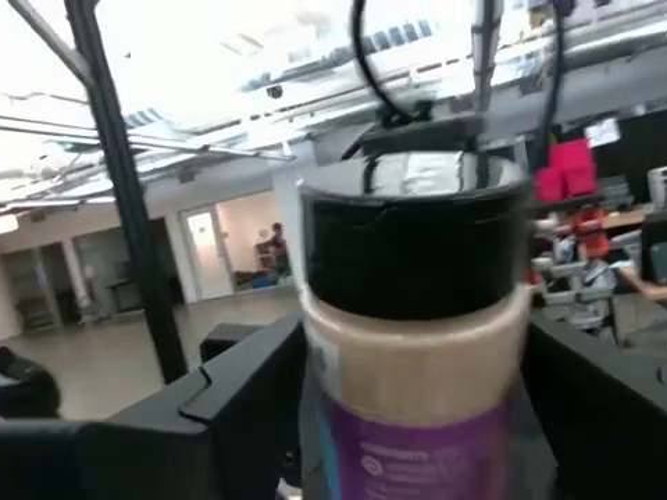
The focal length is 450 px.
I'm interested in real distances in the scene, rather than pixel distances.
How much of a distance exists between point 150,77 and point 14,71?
100.0 cm

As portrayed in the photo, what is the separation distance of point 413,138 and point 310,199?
14.9 cm

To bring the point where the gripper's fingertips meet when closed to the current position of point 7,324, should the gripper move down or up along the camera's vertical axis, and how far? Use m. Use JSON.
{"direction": "down", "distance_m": 0.801}

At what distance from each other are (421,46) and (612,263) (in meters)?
2.909

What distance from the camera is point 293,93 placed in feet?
15.654

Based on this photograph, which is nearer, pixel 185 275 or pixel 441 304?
pixel 441 304

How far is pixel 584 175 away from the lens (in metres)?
1.984

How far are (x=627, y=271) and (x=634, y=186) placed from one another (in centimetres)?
271.2

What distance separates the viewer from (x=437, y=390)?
3.17 inches

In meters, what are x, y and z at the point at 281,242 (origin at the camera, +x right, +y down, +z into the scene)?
(-0.626, -0.092, 5.568)

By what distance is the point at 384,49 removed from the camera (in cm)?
412.0

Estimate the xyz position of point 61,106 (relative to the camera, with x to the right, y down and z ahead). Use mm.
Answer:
(-2517, -1337, 4339)

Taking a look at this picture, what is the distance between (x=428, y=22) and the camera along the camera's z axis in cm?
386.5

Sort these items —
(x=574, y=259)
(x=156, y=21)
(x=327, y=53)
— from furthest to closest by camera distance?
(x=327, y=53), (x=156, y=21), (x=574, y=259)

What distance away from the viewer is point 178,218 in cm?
556.3

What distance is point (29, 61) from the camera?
11.674ft

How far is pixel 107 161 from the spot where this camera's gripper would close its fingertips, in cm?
71.3

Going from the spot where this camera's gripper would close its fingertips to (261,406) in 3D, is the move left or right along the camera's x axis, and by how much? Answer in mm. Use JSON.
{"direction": "left", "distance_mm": 30}

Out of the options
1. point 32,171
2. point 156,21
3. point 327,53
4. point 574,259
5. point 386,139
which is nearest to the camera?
point 386,139

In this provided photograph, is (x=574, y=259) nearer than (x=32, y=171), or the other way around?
(x=574, y=259)

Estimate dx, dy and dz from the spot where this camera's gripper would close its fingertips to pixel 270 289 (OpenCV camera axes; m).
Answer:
(-0.780, 0.467, 5.458)

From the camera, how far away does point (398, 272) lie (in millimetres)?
76

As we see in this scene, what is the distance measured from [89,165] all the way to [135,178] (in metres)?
5.337

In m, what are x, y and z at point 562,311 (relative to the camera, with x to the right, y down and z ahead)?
(1.094, 0.296, 2.064)

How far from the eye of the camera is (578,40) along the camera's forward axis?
4140 millimetres

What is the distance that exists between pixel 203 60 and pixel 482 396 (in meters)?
4.565

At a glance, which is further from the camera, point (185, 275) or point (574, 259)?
point (185, 275)
